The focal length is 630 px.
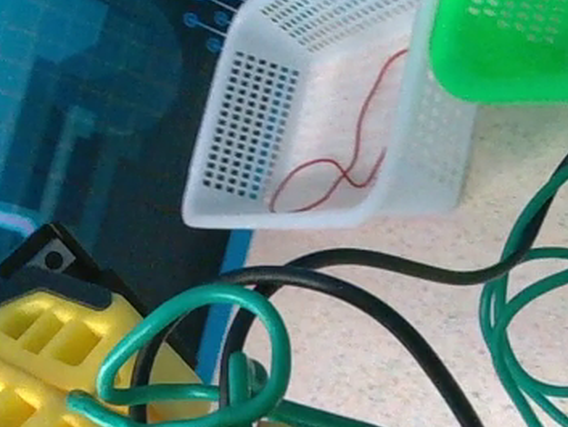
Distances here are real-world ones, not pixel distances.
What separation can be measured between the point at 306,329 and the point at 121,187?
0.999 ft

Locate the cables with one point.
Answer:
[195, 302]

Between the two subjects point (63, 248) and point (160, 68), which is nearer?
point (63, 248)

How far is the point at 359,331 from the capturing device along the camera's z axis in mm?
555

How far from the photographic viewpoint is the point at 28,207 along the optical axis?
71.6cm

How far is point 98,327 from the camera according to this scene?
0.433 ft

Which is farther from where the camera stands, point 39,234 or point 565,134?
point 565,134

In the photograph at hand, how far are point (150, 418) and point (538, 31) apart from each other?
16.42 inches

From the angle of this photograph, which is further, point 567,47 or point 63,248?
point 567,47

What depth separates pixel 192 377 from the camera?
132mm

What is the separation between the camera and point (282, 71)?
0.751m

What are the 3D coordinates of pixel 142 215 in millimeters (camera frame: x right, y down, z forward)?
(-180, 2, 786)

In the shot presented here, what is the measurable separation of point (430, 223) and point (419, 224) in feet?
0.042

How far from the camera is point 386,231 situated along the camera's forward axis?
1.847ft

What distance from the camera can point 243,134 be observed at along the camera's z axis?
729 millimetres

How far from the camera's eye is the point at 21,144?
0.711 metres

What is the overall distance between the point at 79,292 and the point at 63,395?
0.030 m

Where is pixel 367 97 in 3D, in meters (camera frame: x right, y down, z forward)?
(0.082, -0.115, 0.639)
